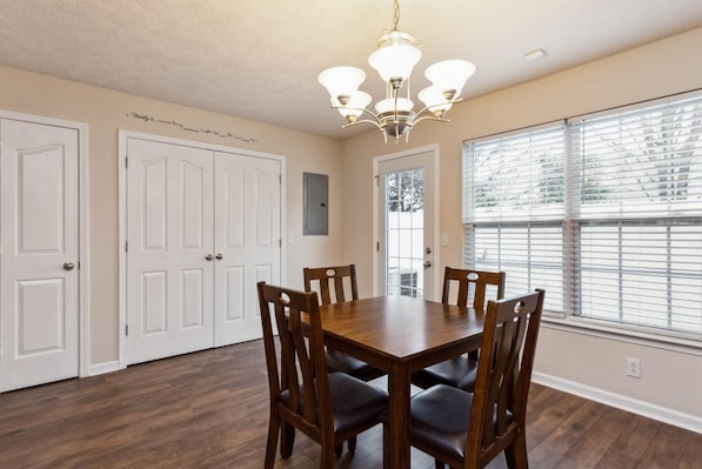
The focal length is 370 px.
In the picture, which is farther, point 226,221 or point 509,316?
point 226,221

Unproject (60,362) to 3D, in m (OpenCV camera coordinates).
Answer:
(-2.31, 1.02, 2.99)

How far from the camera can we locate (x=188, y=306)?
3.64 meters

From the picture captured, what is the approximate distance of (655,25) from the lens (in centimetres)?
214

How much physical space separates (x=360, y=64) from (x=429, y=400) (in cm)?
225

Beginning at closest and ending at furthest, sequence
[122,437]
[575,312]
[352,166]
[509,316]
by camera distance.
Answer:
[509,316]
[122,437]
[575,312]
[352,166]

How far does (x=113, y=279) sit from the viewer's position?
324cm

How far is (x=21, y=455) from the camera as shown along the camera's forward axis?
202 centimetres

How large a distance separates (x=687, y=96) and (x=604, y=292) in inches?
52.5

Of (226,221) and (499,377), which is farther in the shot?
(226,221)

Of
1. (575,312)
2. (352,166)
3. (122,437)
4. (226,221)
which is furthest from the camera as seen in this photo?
(352,166)

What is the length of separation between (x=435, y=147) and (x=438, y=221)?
729mm

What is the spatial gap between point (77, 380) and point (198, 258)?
1341mm

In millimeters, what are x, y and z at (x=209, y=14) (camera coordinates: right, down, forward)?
(-796, -1244, 2103)

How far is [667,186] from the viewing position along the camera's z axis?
2304 mm

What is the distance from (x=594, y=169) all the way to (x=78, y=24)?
3.48m

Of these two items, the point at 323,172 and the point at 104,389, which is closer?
the point at 104,389

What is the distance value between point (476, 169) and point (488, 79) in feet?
2.54

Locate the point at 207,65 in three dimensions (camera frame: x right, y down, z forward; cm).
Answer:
(-105, -124, 273)

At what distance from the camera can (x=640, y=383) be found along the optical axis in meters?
2.39

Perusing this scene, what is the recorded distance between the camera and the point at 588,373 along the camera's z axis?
2.63m

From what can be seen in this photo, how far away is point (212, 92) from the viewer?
128 inches

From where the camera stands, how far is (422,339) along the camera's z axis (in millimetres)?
1602
